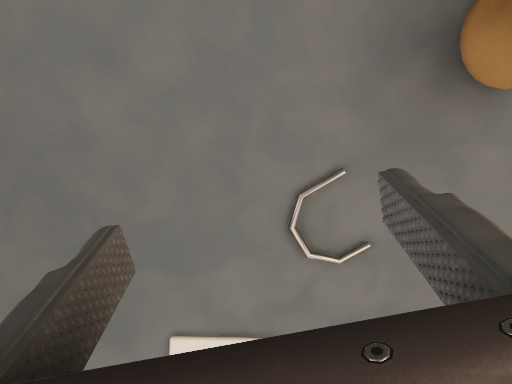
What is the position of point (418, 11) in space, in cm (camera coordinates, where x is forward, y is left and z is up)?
(32.2, -12.2, 13.5)

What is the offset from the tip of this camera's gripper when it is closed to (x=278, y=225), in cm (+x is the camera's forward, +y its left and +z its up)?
(17.7, -2.1, -1.5)

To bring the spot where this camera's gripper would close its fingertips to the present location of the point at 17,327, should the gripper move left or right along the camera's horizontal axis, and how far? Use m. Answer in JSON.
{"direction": "left", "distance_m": 0.063}

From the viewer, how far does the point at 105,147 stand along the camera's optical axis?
1.083 feet

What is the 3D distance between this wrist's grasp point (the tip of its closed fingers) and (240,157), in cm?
16.2

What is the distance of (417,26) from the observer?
1.066 feet

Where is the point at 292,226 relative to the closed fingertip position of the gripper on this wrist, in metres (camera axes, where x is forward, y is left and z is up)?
(0.171, -0.032, -0.015)

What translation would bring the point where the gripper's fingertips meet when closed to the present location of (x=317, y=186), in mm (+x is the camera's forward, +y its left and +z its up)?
(163, -52, 18)

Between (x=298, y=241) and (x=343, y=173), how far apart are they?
2.68 inches

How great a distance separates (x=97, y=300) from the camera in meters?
0.15

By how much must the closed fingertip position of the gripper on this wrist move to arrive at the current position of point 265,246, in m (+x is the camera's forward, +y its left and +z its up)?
(0.181, -0.010, -0.033)

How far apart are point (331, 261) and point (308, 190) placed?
68mm

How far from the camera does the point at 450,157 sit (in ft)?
1.18

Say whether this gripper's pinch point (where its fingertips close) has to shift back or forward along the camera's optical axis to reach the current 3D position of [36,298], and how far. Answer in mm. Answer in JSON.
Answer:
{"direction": "back", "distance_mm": 54}

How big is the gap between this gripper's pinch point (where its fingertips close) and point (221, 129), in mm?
163

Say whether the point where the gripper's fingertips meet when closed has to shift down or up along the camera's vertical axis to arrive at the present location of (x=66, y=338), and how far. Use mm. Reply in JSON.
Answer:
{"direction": "down", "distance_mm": 29}

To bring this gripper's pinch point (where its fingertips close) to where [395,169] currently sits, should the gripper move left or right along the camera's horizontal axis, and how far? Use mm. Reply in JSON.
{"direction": "right", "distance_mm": 58}

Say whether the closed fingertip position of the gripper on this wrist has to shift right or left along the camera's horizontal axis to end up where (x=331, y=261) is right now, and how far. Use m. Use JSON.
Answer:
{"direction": "right", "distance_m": 0.067}

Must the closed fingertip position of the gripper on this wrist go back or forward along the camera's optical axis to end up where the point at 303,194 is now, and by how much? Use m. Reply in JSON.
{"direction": "forward", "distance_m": 0.164}
